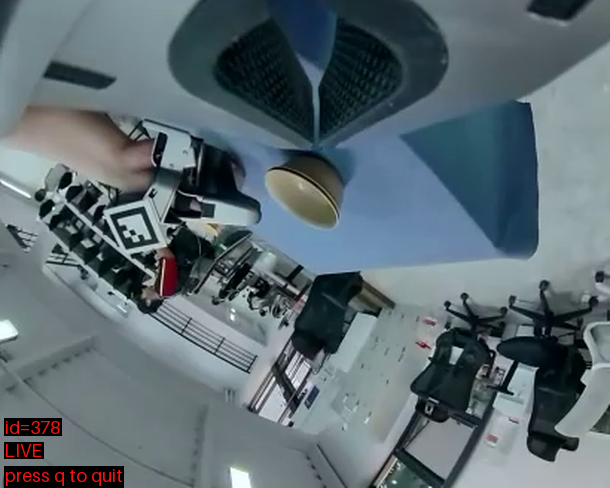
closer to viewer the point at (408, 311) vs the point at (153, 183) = point at (153, 183)
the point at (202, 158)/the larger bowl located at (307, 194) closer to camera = point at (202, 158)
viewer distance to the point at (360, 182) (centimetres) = 28.9
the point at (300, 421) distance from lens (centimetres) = 389.3
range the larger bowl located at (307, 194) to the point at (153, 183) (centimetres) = 21.1
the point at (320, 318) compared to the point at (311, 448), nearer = point at (320, 318)
